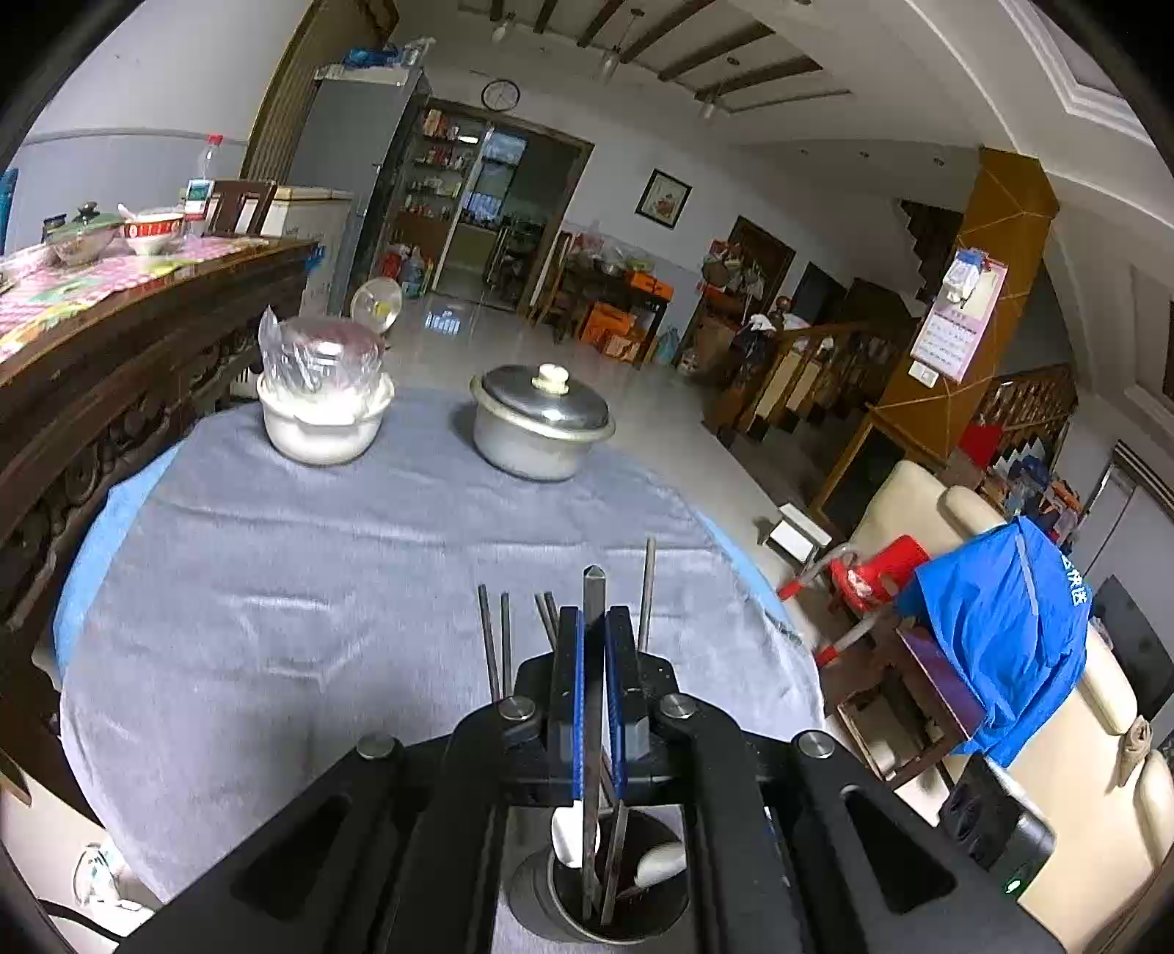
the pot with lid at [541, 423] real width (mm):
198
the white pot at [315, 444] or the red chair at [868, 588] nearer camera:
white pot
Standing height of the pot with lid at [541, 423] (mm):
127
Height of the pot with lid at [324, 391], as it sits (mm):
154
